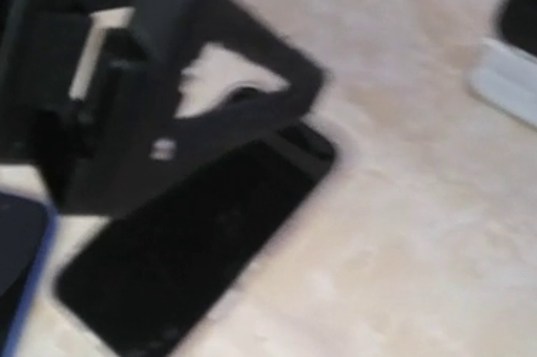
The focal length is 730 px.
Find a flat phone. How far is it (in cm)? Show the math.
Position in the image: (198, 243)
Edge pixels: (96, 334), (268, 144)
Size in the image = √((268 - 96)² + (334 - 144)²) = 256 px
Actual size ≈ 12.5 cm
Distance = focal length × actual size / size in the image = 730 × 12.5 / 256 = 35.6 cm
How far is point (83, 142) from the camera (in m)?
0.170
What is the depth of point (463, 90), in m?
0.389
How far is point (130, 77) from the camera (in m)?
0.160
